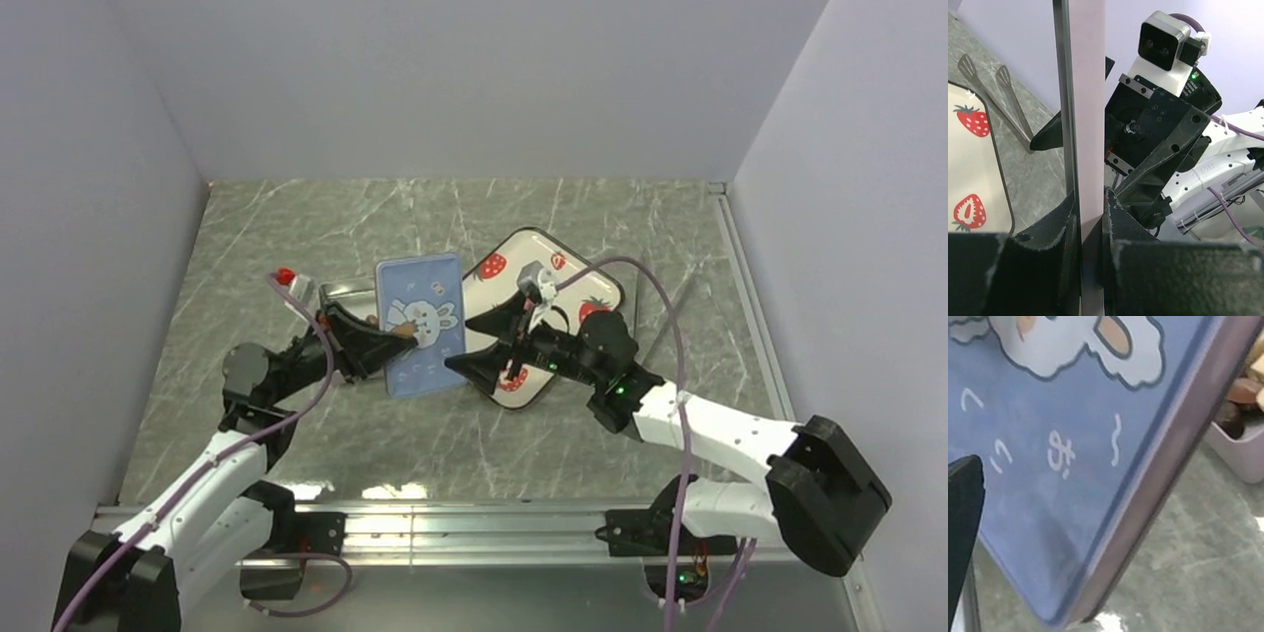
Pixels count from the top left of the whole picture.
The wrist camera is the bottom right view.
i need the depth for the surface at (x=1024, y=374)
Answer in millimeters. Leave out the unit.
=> 158
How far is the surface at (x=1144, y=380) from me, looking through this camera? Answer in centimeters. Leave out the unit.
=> 12.5
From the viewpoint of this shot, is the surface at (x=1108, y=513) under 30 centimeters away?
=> yes
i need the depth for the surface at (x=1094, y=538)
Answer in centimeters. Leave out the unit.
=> 14.9
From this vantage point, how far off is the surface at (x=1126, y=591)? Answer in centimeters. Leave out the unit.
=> 38.6
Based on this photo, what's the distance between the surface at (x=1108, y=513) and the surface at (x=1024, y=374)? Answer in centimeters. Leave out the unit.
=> 4.8
